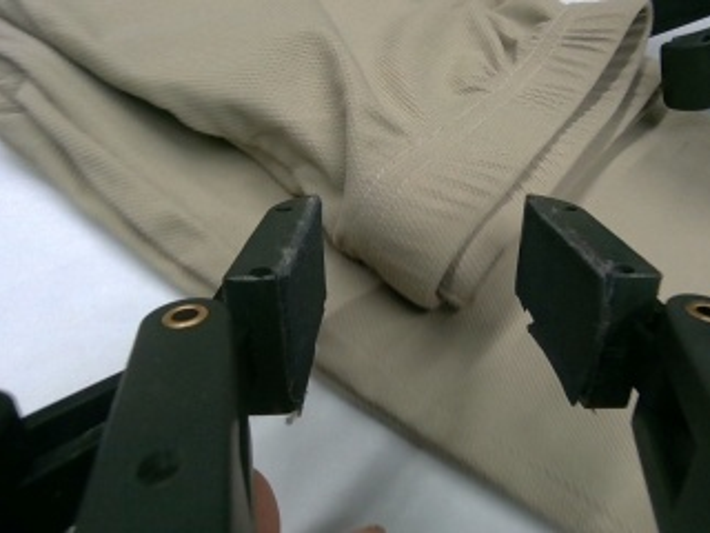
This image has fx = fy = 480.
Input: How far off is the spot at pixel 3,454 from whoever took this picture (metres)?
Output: Around 0.057 m
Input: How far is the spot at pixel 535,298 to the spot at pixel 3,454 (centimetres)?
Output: Around 8.2 cm
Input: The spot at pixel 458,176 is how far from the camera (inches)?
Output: Around 4.3 in
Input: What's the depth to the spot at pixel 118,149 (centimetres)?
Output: Around 13.0 cm
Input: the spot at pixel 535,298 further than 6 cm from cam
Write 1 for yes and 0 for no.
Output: 1
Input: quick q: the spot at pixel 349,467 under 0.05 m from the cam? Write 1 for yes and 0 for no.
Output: 0
